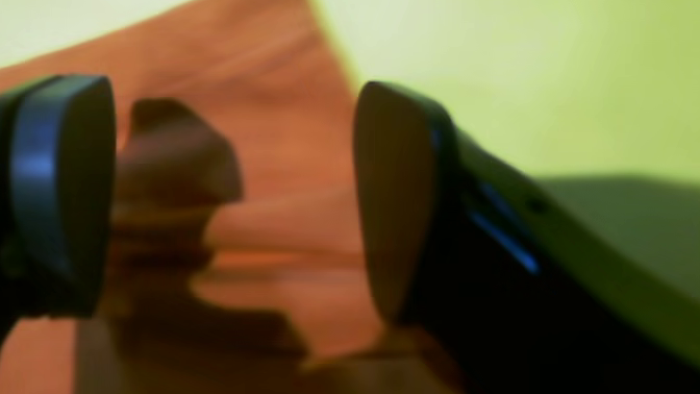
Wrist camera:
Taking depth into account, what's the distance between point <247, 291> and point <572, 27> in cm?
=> Approx. 8.8 centimeters.
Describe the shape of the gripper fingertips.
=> The fingertips are broad pads with rounded ends.
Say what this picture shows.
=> A blurry close-up shows two dark gripper fingers over a wrinkled reddish-orange cloth on a pale yellow-green surface.
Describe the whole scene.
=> Two dark gripper fingers reach in from the left and right sides of a blurry view. Between and behind them lies a creased reddish-orange fabric with dark shadows across it. The surface beyond it is a pale yellow-green.
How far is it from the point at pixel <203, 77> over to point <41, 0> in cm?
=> Approx. 5.3 centimeters.
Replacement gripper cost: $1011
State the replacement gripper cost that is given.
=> The replacement gripper cost is $1011.
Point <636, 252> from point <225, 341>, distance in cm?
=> Approx. 8.5 centimeters.
